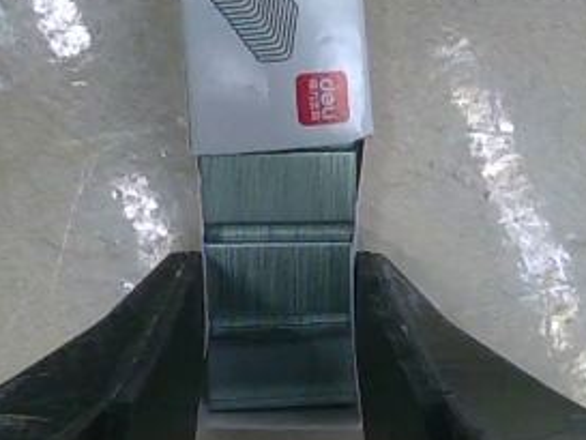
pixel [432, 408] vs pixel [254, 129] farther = Pixel [254, 129].
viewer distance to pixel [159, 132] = 15.5 centimetres.
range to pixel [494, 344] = 15.9 centimetres.
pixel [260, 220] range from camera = 14.1 centimetres.
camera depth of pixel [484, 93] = 15.3 centimetres.
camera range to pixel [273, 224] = 14.1 centimetres.
